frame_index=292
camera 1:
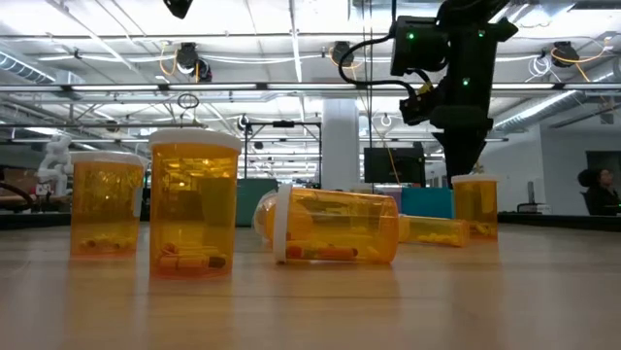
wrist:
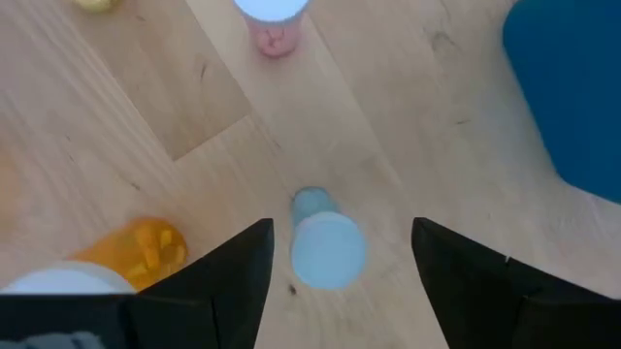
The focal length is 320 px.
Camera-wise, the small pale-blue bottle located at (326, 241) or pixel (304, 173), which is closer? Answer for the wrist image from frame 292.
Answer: small pale-blue bottle located at (326, 241)
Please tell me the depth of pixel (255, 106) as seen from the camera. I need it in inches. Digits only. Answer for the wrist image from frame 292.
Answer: 6.1
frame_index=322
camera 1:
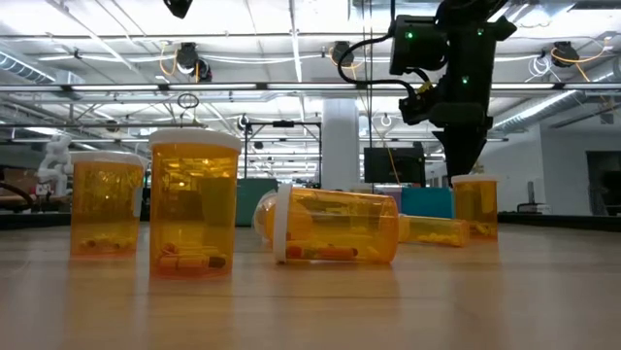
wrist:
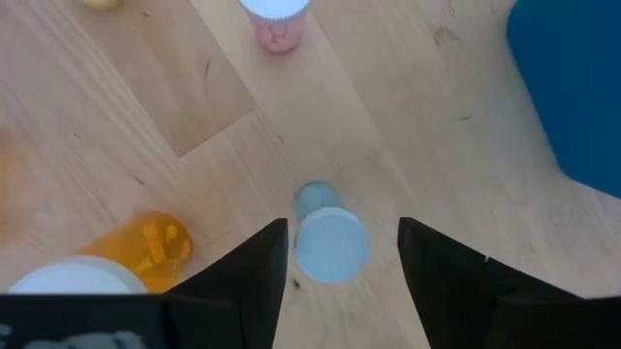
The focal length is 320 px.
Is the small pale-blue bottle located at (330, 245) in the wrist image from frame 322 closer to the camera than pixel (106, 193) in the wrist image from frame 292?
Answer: Yes.
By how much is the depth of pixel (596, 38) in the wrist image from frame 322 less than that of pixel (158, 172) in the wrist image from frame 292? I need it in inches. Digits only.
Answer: 1.6
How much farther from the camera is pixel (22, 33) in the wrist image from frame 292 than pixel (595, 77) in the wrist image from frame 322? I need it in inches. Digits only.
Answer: 0.8
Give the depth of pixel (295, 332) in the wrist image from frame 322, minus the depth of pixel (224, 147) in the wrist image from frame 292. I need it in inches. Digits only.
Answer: 1.0
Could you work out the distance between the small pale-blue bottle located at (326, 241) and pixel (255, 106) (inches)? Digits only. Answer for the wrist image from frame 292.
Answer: 3.2
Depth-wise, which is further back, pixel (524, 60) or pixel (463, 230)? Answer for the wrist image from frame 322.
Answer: pixel (463, 230)
